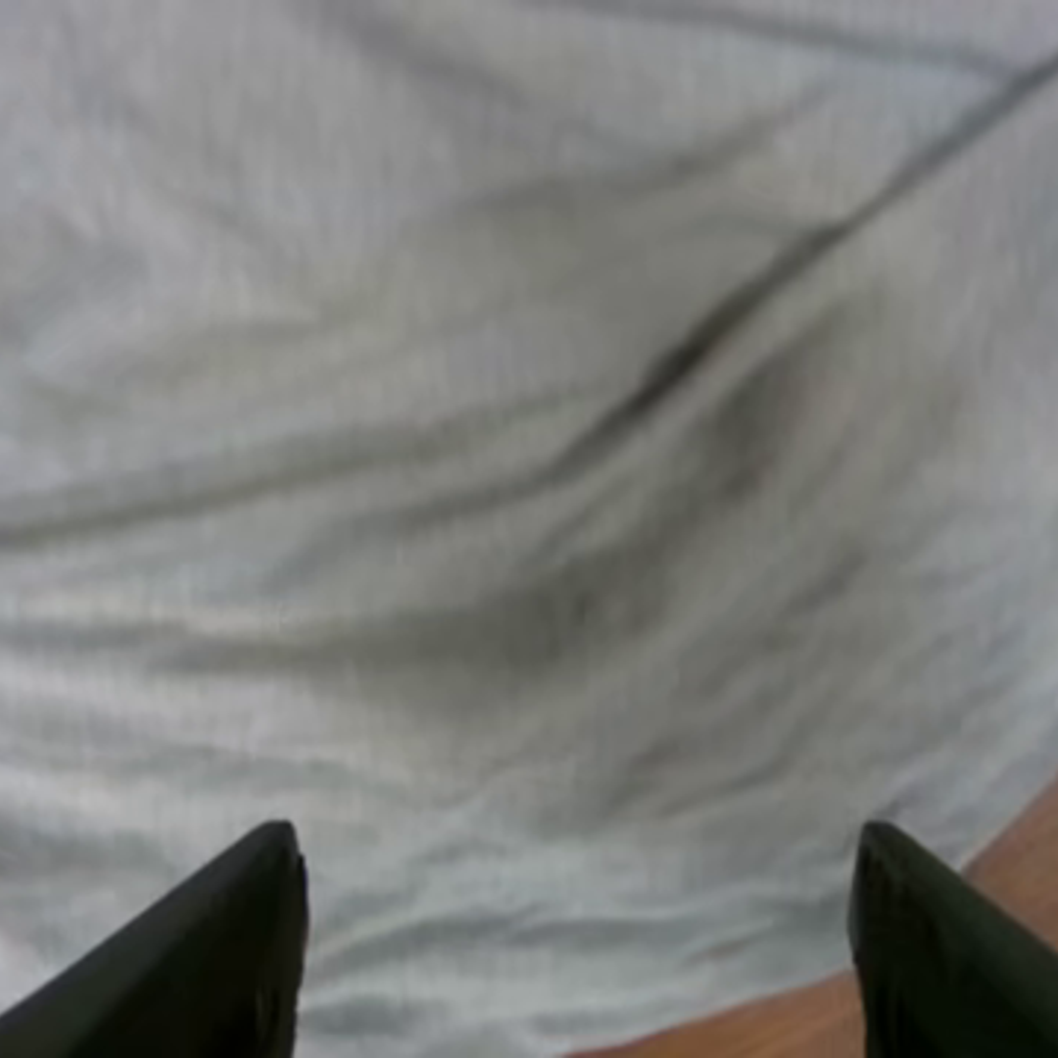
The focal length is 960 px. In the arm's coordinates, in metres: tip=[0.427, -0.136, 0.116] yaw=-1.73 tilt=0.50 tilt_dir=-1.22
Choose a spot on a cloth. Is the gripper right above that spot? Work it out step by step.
Cloth: at (536, 442)
Spot straight below the gripper: (329, 570)
Offset right in the image ≈ 0.049 m
Offset up in the image ≈ 0.025 m
Image right, in the arm's axes = (cos(yaw), sin(yaw)) = (cos(-1.73), sin(-1.73)) = (-0.159, -0.987)
Image up, in the arm's axes = (-sin(yaw), cos(yaw)) = (0.987, -0.159)
Move = offset right * image right + offset up * image up = 0.049 * (-0.159, -0.987) + 0.025 * (0.987, -0.159) = (0.017, -0.052) m
Goal = tip + move = (0.427, -0.136) + (0.017, -0.052) = (0.444, -0.188) m
Length of the move = sqrt(0.017^2 + (-0.052)^2) = 0.055 m
Lined up (within 0.02 m)? 0.055 >= 0.02, so no
